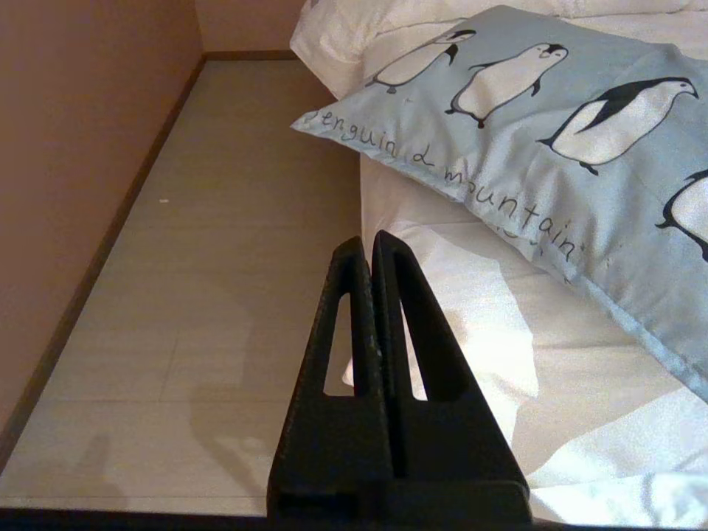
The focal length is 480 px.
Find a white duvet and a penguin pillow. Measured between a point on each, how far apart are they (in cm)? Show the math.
White duvet: at (636, 459), depth ≈ 42.3 cm
Penguin pillow: at (612, 148), depth ≈ 38.5 cm
Difference across the image ≈ 27.0 cm
Depth difference = 42.3 − 38.5 = 3.8 cm
Straight-line distance = √(difference across the image² + depth difference²) = √(27.0² + 3.8²) = 27.3 cm
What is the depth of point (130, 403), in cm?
103.7
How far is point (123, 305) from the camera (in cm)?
122.4
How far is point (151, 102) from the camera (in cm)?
164.1
